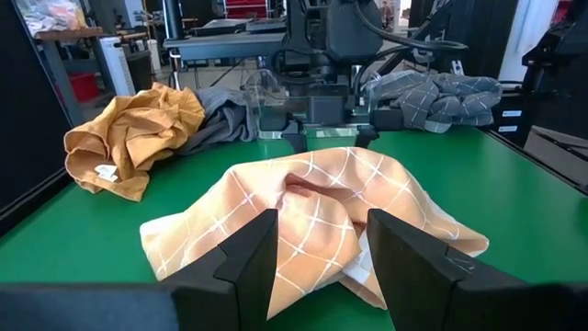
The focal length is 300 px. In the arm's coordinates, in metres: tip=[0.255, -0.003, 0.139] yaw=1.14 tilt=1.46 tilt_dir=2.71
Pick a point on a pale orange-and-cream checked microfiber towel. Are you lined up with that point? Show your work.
Pale orange-and-cream checked microfiber towel: pixel (323, 185)
Where the gripper would land if lowered straight down: below the image
Offset right in the image: about 0.008 m
Offset up in the image: about 0.100 m
Image right, in the arm's axes = (cos(yaw), sin(yaw)) = (cos(1.14), sin(1.14)) = (0.418, 0.909)
Image up, in the arm's axes = (-sin(yaw), cos(yaw)) = (-0.909, 0.418)
Move = offset right * image right + offset up * image up = 0.008 * (0.418, 0.909) + 0.100 * (-0.909, 0.418) = (-0.088, 0.049) m
New position = tip + move = (0.255, -0.003) + (-0.088, 0.049) = (0.167, 0.046) m
Distance to move = sqrt((-0.088)^2 + 0.049^2) = 0.101 m
Lined up (within 0.02 m)? 0.101 >= 0.02, so no
